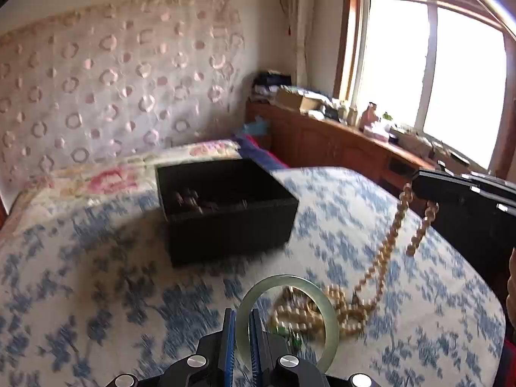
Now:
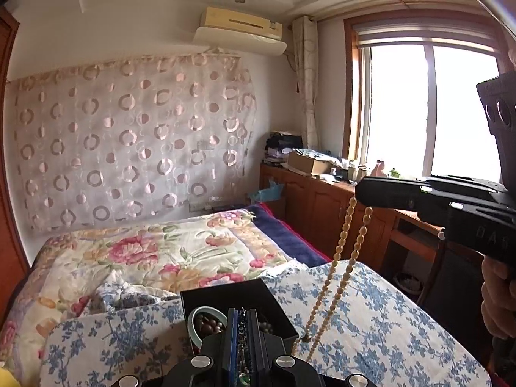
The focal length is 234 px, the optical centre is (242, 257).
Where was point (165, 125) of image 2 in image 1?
[147, 63]
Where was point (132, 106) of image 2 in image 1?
[114, 46]
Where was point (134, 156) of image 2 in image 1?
[114, 95]
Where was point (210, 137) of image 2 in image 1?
[195, 73]
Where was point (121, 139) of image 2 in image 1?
[101, 79]
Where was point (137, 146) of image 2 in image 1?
[117, 85]
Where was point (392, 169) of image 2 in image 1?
[385, 113]
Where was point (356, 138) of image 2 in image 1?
[348, 80]
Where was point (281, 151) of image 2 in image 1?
[268, 88]
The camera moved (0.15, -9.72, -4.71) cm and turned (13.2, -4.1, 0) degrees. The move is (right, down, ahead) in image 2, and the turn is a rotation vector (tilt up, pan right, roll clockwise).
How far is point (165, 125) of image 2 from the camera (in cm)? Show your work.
Same point in image 1: (147, 63)
Lens distortion: too large to triangulate
Depth by eye ≈ 166.8 cm
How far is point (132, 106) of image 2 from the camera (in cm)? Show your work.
Same point in image 1: (114, 46)
Lens distortion: too large to triangulate
Depth by eye ≈ 145.7 cm
